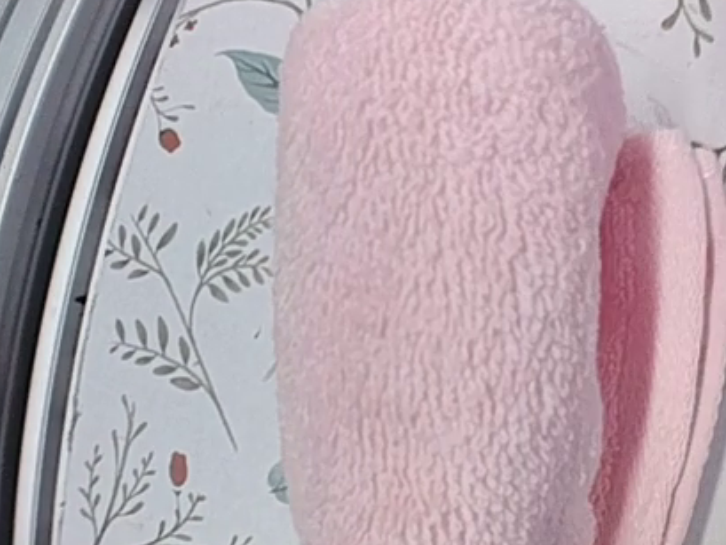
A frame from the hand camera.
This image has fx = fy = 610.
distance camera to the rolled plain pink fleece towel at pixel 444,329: 71mm
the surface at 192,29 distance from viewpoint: 168mm
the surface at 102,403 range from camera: 149mm
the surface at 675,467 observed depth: 96mm
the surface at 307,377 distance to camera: 78mm
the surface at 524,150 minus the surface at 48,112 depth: -107mm
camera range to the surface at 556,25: 76mm
